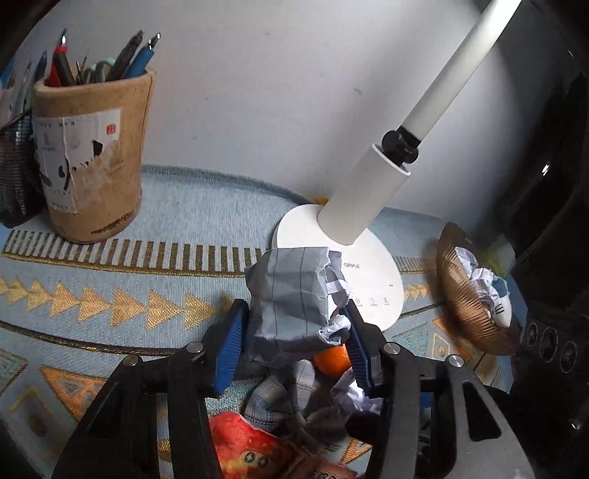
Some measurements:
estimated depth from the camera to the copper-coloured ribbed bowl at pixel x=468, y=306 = 214 millimeters.
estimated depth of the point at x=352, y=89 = 180 millimeters.
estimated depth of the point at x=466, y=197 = 382 millimeters.
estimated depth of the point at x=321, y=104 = 189 millimeters.
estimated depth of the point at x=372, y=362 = 69 millimeters.
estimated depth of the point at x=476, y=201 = 407 millimeters.
